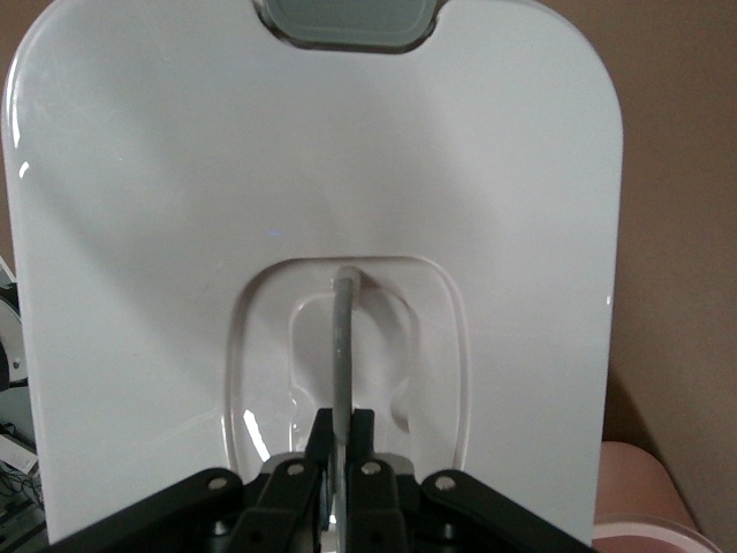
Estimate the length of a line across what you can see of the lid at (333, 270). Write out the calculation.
True span ≈ 22.9 cm
Edges: (17, 270), (614, 271)
Span in pixels = √((614 - 17)² + (271 - 270)²) = 597 px
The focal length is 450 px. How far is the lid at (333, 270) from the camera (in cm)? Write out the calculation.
Depth = focal length × true span / span in pixels = 450 × 22.9 / 597 = 17.3 cm
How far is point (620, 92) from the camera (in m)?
0.372
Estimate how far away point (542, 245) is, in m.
0.181
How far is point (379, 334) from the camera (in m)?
0.180
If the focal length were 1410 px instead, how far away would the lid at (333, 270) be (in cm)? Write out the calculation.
Depth = focal length × true span / span in pixels = 1410 × 22.9 / 597 = 54.1 cm
